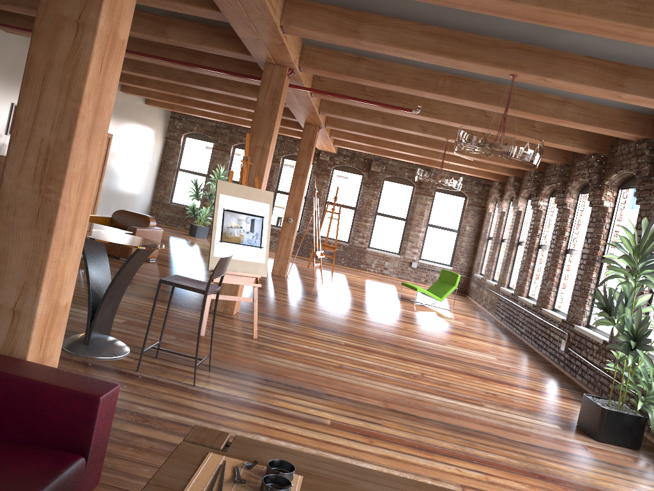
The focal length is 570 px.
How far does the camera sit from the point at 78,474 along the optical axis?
2.17 metres

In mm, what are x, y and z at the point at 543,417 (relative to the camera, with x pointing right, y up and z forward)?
(2097, -1917, 5488)

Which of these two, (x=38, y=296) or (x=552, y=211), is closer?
(x=38, y=296)

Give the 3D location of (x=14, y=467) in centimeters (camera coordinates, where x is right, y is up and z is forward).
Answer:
(-112, -89, 202)

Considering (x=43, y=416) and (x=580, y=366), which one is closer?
(x=43, y=416)

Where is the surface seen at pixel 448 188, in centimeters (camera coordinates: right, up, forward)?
(214, 54, 999)

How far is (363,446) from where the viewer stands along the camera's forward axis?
3.82m

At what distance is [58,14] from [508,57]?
4.00m

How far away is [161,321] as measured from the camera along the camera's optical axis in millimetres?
5887

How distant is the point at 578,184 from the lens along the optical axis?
9.16 meters

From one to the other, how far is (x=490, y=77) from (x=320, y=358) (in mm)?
3676

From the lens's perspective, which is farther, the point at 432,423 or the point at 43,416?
the point at 432,423

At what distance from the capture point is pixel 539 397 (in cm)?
623

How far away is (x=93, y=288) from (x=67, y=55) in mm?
2459

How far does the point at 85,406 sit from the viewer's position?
2.23 metres

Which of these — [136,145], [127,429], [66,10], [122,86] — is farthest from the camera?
[136,145]

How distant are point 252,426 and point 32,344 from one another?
1.70 meters

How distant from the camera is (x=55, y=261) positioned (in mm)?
2531

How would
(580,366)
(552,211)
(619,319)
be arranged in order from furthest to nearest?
(552,211), (580,366), (619,319)

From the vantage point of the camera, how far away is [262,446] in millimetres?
2207

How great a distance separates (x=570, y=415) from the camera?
18.9ft

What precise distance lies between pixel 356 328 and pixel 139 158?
9407 millimetres

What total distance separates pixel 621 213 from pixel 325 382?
5068 mm
